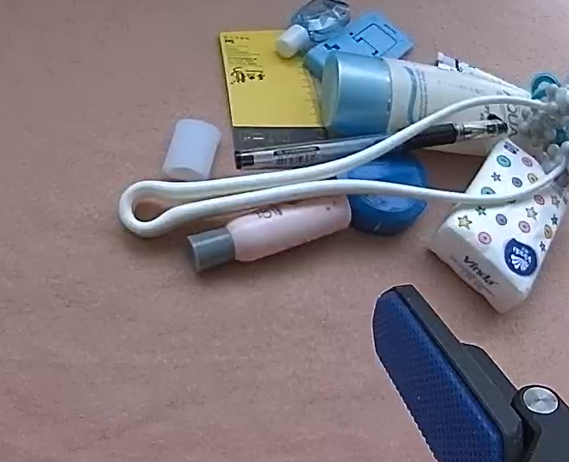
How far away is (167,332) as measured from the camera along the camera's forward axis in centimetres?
21.1

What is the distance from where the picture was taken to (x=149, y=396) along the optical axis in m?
0.198

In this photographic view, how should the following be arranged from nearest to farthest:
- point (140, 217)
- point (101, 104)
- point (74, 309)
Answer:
point (74, 309)
point (140, 217)
point (101, 104)

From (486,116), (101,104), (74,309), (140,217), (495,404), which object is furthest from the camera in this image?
(486,116)

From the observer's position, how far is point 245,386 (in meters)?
0.209

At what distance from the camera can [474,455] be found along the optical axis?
0.079m

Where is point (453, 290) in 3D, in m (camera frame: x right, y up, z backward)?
(0.083, -0.031, -0.251)

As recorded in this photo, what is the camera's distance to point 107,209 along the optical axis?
0.749 feet

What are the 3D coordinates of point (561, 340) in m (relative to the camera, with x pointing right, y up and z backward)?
(0.149, -0.063, -0.252)

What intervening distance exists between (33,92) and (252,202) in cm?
13.2

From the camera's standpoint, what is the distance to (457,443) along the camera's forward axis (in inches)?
3.36

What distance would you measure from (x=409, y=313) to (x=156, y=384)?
12.6 centimetres

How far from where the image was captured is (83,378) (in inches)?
7.62

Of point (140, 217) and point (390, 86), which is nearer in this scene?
point (140, 217)

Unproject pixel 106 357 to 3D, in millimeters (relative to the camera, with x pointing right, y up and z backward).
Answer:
(-68, -52, -200)

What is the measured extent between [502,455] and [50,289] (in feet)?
0.612

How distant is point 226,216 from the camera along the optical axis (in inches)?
9.26

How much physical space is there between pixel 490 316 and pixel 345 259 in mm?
82

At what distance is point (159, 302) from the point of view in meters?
0.216

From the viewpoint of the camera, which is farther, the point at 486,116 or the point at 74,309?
the point at 486,116

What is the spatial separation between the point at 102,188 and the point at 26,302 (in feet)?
0.212

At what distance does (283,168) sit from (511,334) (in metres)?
0.144

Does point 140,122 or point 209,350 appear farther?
point 140,122
